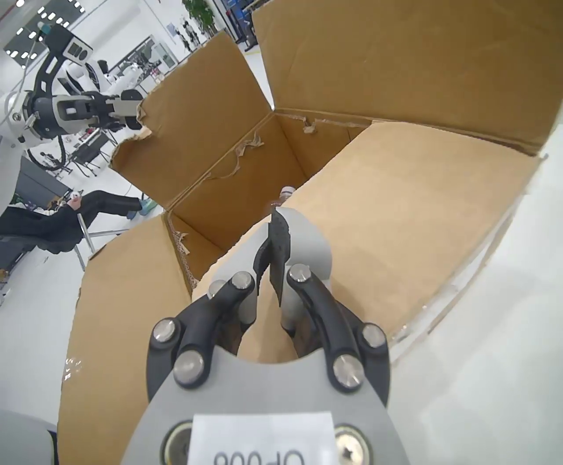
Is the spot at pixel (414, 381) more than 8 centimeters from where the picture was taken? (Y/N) Y
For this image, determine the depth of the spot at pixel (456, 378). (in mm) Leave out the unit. 184
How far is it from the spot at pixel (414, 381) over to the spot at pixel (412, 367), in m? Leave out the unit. 0.013
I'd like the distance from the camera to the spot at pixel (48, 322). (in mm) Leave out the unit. 1923
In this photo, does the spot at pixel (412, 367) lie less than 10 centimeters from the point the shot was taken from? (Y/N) N
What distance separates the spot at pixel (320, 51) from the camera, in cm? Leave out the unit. 22.2
